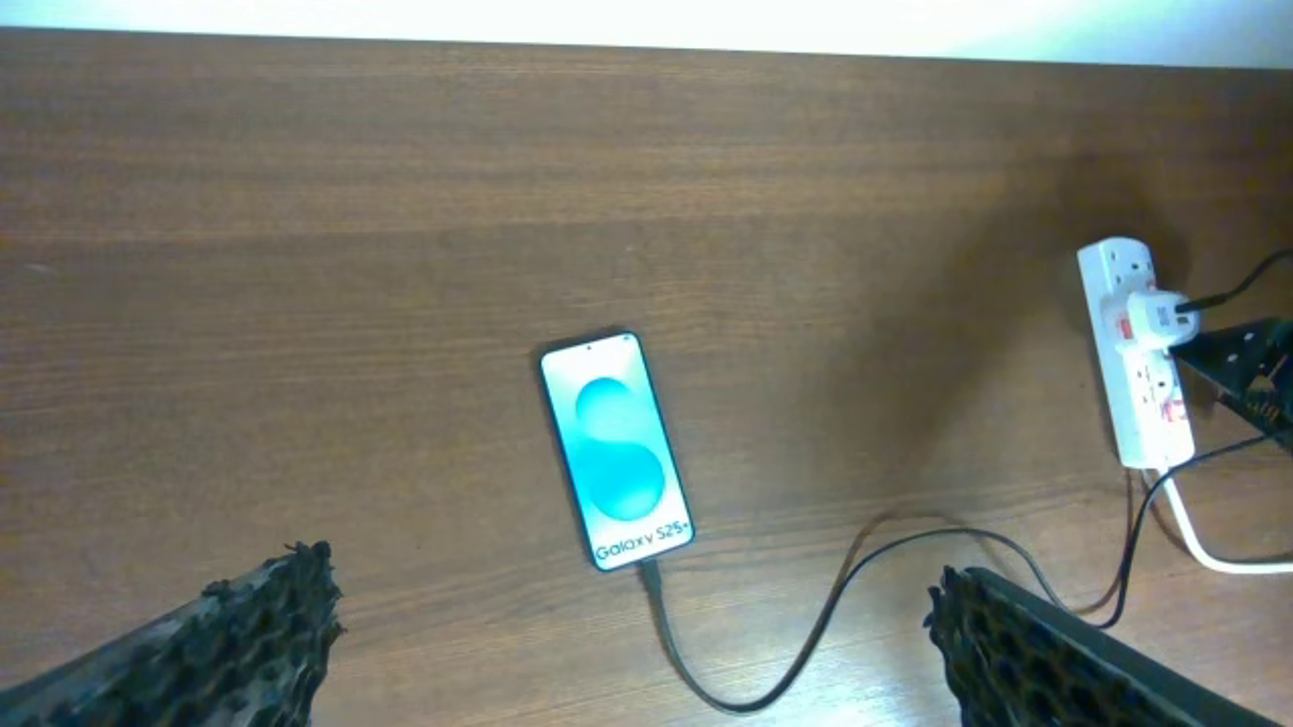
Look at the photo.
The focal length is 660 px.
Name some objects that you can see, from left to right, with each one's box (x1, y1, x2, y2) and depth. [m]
smartphone: [539, 333, 695, 572], 0.463 m
white power strip: [1077, 238, 1194, 471], 0.571 m

